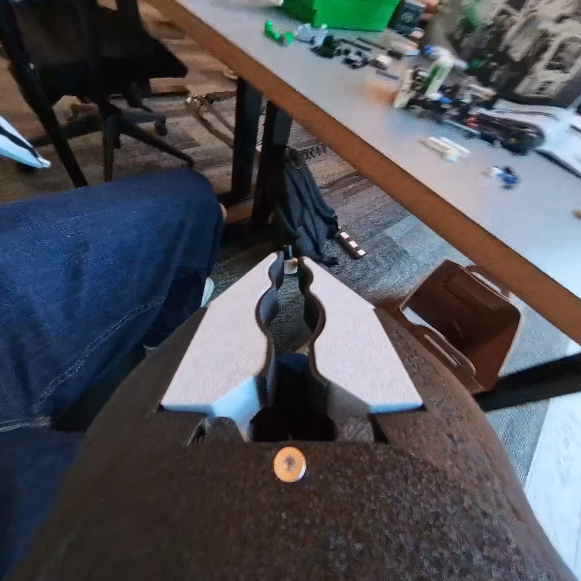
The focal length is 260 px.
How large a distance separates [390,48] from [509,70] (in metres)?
0.24

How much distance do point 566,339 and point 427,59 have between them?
55.98 inches

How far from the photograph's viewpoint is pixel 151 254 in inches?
13.87

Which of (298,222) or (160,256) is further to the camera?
(298,222)

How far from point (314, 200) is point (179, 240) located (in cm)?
80.0

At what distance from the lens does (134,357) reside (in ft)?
1.26

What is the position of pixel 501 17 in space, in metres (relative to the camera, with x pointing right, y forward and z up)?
(0.404, 0.482, 0.526)

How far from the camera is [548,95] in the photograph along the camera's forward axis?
1.572ft

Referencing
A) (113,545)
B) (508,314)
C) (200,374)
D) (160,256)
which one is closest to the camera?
(113,545)

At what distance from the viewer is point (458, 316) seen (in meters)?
1.06

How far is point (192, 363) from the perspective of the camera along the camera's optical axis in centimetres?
7.5

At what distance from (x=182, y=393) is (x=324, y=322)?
4.7 cm

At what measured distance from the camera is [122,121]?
1.08 meters

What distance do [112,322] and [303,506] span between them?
34.7 centimetres

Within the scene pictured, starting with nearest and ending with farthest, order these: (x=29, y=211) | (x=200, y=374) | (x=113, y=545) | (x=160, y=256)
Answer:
(x=113, y=545) < (x=200, y=374) < (x=29, y=211) < (x=160, y=256)

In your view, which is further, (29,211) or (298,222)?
(298,222)

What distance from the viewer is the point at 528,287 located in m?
0.23

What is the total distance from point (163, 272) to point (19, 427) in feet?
0.68

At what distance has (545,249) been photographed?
241 millimetres

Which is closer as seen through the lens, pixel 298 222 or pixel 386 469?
pixel 386 469

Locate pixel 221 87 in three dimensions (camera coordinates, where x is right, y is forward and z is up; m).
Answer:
(-0.515, 1.905, 1.509)

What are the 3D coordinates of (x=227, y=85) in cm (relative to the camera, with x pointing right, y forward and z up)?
(-47.9, 195.4, 156.6)

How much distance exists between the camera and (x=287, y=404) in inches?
11.98
